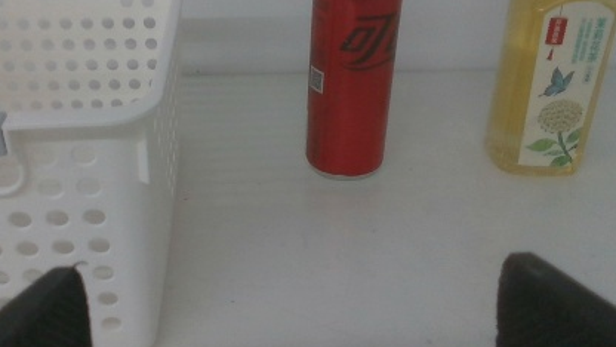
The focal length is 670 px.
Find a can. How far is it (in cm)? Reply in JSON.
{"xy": [354, 63], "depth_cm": 41.4}
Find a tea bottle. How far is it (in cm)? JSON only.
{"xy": [554, 46], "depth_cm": 42.0}
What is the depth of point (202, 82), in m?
0.61
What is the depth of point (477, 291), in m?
0.37
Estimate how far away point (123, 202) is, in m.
0.27
